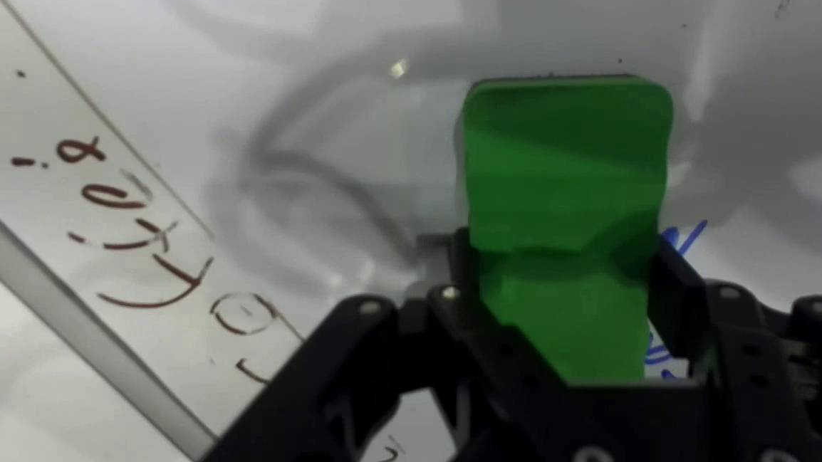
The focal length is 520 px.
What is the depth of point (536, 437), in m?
0.073
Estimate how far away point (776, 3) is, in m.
0.159
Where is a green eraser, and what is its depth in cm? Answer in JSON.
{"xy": [565, 135], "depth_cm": 13.6}
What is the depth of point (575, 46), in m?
0.160
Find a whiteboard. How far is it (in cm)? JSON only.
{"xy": [280, 87], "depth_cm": 15.9}
